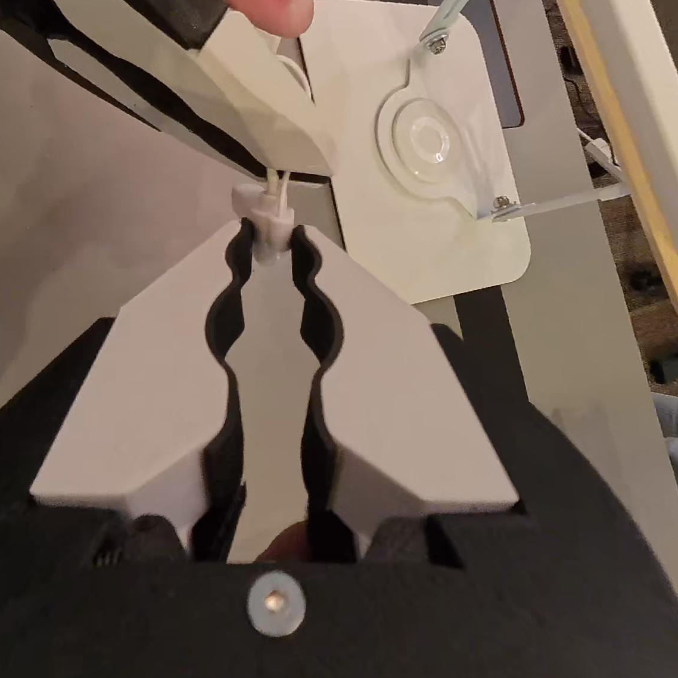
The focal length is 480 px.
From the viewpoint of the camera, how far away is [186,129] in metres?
0.13

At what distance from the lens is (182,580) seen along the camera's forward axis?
5.4 cm

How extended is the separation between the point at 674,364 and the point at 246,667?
1.95 m

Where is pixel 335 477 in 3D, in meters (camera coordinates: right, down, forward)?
(-0.002, 0.020, 0.075)

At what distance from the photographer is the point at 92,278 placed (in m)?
0.24

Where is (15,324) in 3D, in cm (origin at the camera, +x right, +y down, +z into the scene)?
(-16.8, -0.8, 22.5)

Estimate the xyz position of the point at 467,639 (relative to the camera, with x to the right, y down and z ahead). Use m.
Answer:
(0.012, 0.029, 0.054)

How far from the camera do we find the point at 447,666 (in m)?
0.05

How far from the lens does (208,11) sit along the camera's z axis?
0.301ft

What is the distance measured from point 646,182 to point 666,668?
20.3cm

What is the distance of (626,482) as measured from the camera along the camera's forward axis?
445mm

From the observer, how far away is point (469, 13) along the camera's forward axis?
0.39 metres

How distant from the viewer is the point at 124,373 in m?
0.08

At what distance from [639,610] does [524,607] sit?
1.5 cm

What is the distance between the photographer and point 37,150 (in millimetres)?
229

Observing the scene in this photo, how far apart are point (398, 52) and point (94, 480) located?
1.235 ft
